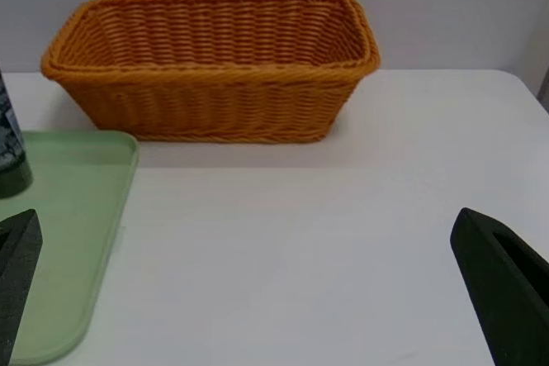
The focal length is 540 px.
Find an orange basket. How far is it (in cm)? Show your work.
Position in the image: (229, 96)
Edge pixels: (41, 67), (376, 67)
Size in pixels = 376 - 41 = 335 px
True size ≈ 27.7 cm
Distance from the camera = focal length · true size / size in pixels = 540 · 27.7 / 335 = 44.7 cm
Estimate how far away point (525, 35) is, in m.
0.579
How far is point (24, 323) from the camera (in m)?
0.357
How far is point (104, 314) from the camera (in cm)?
36.2
